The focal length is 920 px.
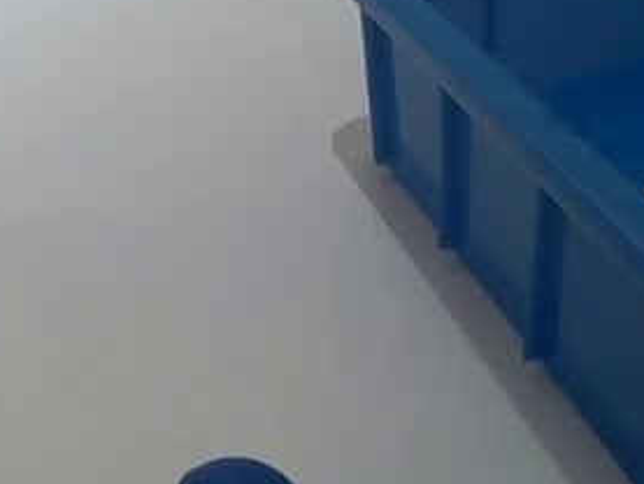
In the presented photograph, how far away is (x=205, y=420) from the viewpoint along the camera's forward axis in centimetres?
22.8

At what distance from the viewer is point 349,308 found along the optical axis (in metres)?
0.254

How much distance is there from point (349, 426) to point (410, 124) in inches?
3.47

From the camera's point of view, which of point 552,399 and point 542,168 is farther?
point 552,399

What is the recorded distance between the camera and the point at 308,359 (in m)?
0.242

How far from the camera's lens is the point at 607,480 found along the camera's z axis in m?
0.209

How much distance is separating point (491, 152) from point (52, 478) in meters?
0.129

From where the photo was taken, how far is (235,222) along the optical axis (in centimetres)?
28.0

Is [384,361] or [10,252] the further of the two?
[10,252]

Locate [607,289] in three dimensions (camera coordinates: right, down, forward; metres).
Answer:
(0.054, 0.009, 0.182)

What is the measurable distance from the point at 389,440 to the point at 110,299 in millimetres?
89

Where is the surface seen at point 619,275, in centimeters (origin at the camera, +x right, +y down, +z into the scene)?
(5.4, 0.6, 17.5)

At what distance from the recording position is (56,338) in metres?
0.246

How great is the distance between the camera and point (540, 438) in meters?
0.219

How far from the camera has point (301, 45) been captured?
1.150 ft

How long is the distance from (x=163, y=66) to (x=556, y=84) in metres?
0.142

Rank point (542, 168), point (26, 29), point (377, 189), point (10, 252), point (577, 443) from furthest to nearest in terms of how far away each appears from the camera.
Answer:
point (26, 29), point (377, 189), point (10, 252), point (577, 443), point (542, 168)

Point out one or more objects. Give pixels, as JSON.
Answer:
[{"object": "box wall", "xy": [531, 187]}]
